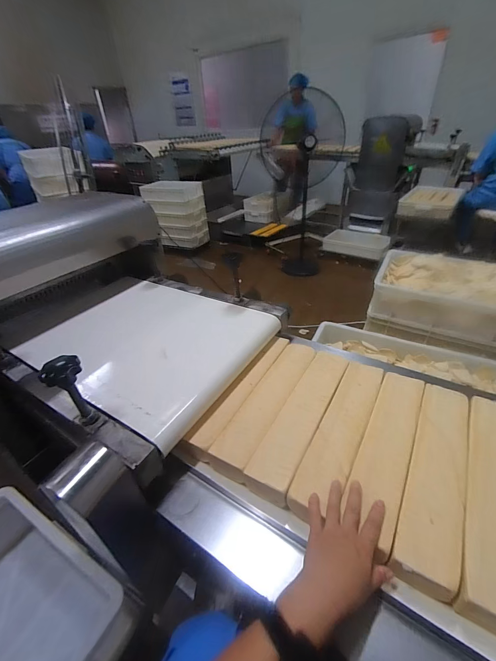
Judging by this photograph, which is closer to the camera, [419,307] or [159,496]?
[159,496]

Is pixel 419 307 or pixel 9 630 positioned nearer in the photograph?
pixel 9 630

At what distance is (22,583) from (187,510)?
500mm

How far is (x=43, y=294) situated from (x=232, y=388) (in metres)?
0.72

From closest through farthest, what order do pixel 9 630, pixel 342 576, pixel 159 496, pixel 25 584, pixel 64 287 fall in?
1. pixel 342 576
2. pixel 159 496
3. pixel 9 630
4. pixel 25 584
5. pixel 64 287

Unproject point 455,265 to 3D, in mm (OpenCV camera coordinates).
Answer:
(845, -266, 1241)

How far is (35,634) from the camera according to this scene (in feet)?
1.95

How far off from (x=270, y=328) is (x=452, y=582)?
560 millimetres

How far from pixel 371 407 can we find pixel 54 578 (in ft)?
2.53

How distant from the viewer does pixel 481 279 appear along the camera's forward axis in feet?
3.89

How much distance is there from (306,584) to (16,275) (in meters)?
0.99

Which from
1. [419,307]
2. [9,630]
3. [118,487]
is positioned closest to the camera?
[118,487]

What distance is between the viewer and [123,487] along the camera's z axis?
1.489 feet

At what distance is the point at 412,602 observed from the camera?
397 mm

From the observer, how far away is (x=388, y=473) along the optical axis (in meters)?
0.49

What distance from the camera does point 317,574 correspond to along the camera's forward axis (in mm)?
352

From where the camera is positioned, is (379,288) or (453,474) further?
(379,288)

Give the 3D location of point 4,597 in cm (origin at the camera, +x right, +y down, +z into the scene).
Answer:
(-52.3, 57.3, 65.4)

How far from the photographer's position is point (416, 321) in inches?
47.13

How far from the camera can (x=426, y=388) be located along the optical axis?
62.5 centimetres

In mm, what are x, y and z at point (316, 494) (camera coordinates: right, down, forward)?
(103, 246, 454)

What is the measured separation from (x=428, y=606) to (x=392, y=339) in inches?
37.10

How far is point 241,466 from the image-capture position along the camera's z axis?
1.706 ft
